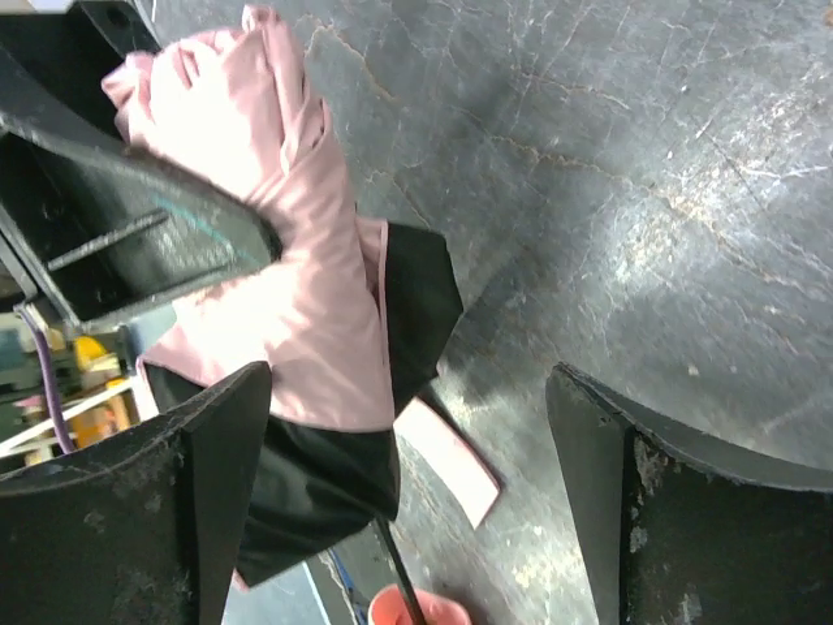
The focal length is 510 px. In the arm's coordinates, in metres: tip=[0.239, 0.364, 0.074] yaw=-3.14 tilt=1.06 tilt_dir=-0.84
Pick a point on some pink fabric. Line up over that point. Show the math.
Pink fabric: at (224, 104)
Where the gripper would land: (538, 340)
Error right in the image ≈ -0.023 m
Error up in the image ≈ 0.073 m
Image right, in the arm's axes = (cos(yaw), sin(yaw)) = (cos(-3.14), sin(-3.14)) = (-1.000, -0.002)
Image up, in the arm's axes = (-sin(yaw), cos(yaw)) = (0.002, -1.000)
Move = error right · image right + error up · image up = -0.023 · (-1.000, -0.002) + 0.073 · (0.002, -1.000) = (0.023, -0.073) m
New position = tip + move = (0.239, 0.364) + (0.023, -0.073) = (0.262, 0.291) m
Distance to move = √(0.023² + (-0.073)²) = 0.077 m
Lined up to begin with (within 0.02 m)? 0.077 ≥ 0.02, so no
